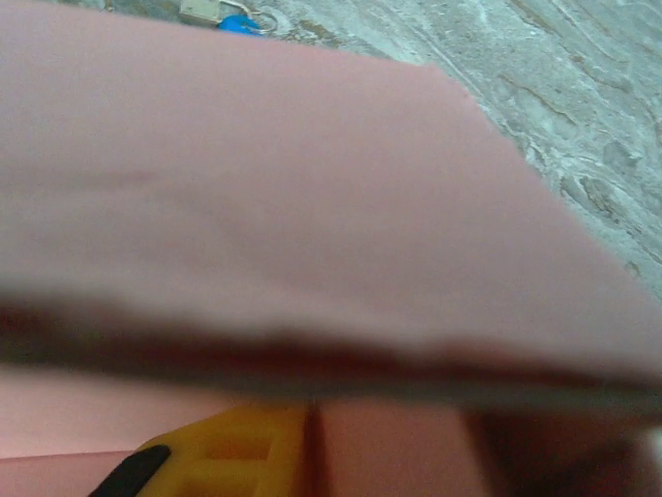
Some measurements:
distance from camera to point 640,184? Answer: ~279 mm.
Could you tell me how far apart point 604,92 and point 187,467 really are? Answer: ~336 mm.
Between point 270,37 and point 449,33, which is further from where the shot was taken? Answer: Point 449,33.
Estimate depth: point 604,92. Answer: ~279 mm.
